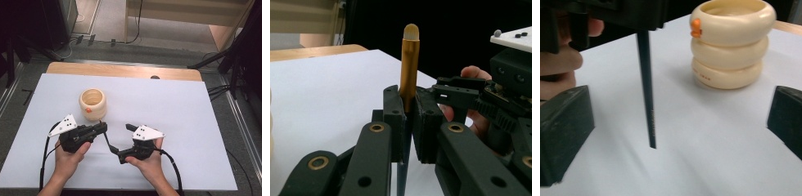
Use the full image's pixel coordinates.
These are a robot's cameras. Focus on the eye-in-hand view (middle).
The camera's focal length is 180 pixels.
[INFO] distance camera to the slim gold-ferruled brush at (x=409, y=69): 9.4 cm.
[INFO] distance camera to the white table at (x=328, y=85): 34.8 cm.
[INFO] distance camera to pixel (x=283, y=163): 18.8 cm.
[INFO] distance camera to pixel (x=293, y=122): 24.1 cm.
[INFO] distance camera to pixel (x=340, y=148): 23.2 cm.
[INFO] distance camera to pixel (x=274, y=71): 32.7 cm.
